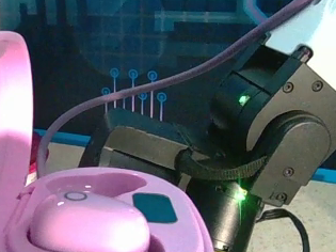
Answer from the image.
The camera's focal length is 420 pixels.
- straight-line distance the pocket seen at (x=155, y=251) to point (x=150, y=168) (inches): 7.3
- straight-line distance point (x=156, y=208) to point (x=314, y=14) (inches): 8.4
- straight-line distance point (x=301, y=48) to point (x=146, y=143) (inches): 4.1
